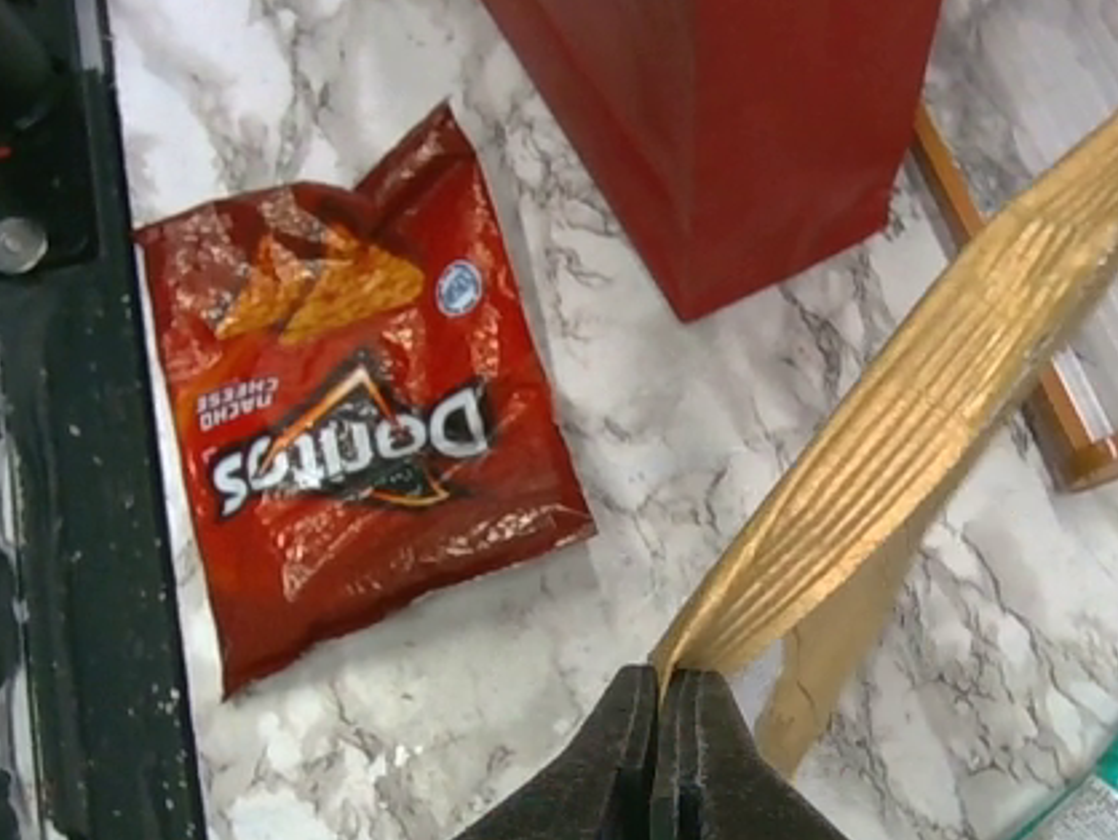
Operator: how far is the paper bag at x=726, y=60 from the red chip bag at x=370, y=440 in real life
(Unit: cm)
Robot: 21.6 cm
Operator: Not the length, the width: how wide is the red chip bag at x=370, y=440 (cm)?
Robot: 15.9 cm
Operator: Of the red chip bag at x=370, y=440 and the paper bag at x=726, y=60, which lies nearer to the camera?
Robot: the paper bag
